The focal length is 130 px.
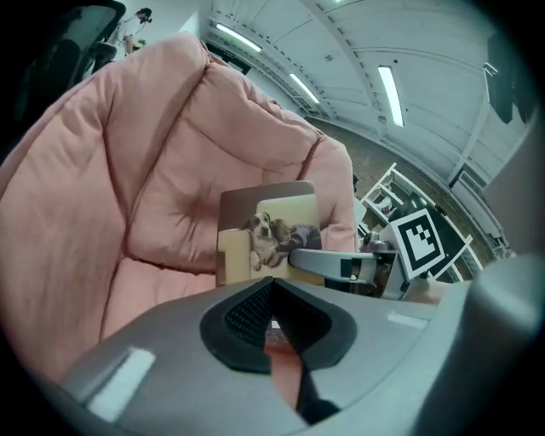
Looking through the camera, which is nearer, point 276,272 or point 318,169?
point 276,272

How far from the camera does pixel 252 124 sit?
0.253 metres

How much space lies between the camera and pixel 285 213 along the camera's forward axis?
0.186 metres

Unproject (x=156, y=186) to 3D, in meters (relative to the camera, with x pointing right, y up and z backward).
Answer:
(-0.221, 0.058, -0.194)

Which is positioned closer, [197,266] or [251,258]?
[251,258]

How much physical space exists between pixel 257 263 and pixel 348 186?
1.132 feet

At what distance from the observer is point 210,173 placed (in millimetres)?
259

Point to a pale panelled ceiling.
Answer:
(341, 35)

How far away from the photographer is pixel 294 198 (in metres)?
0.190

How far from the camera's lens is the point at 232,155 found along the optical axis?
0.927 ft

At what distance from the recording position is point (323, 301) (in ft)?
0.214

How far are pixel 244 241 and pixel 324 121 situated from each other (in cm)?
582.2

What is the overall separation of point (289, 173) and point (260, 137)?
129 millimetres

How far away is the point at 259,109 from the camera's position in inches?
9.55

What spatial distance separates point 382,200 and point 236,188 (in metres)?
3.284

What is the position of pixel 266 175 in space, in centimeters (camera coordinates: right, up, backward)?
(-1.3, 11.1, -33.5)

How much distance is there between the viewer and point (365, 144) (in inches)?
119.09

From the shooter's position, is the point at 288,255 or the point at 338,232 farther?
the point at 338,232
